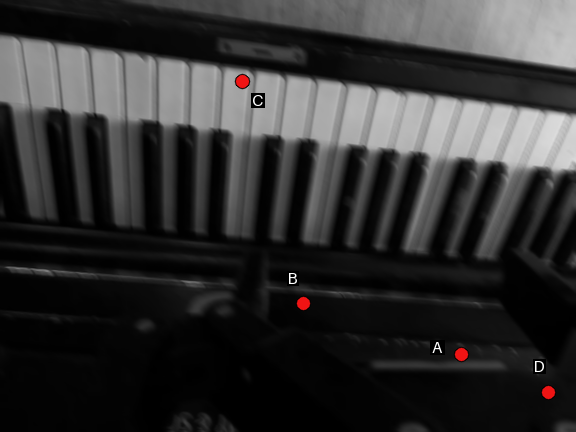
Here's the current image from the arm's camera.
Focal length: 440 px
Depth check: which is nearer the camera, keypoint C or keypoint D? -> keypoint D
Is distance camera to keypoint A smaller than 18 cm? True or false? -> false
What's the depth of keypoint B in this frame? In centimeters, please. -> 36.6
